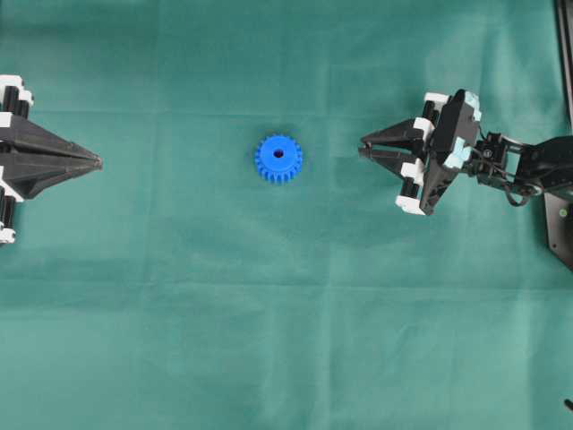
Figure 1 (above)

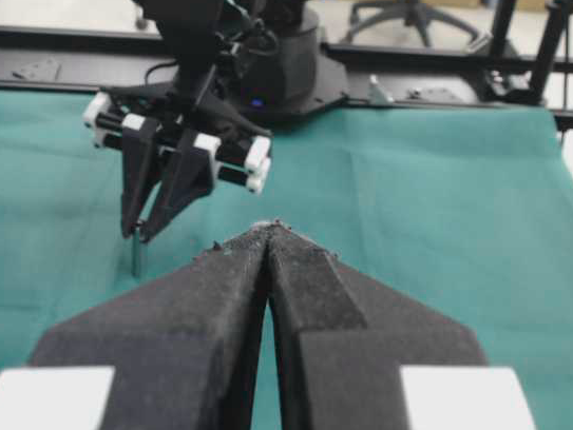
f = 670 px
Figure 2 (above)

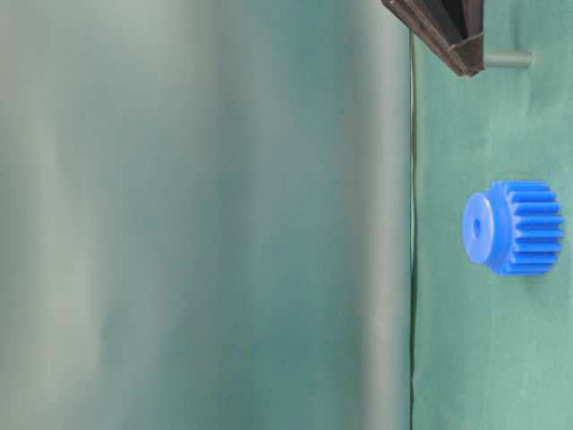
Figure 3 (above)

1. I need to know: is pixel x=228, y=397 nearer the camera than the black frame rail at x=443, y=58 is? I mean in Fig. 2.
Yes.
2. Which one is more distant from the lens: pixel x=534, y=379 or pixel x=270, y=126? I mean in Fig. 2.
pixel x=270, y=126
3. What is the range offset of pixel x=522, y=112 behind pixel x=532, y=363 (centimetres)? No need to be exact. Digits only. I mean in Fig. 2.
27
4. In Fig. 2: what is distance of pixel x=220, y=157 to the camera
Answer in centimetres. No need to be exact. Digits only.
47
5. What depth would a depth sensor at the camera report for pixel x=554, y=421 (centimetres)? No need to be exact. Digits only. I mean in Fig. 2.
44
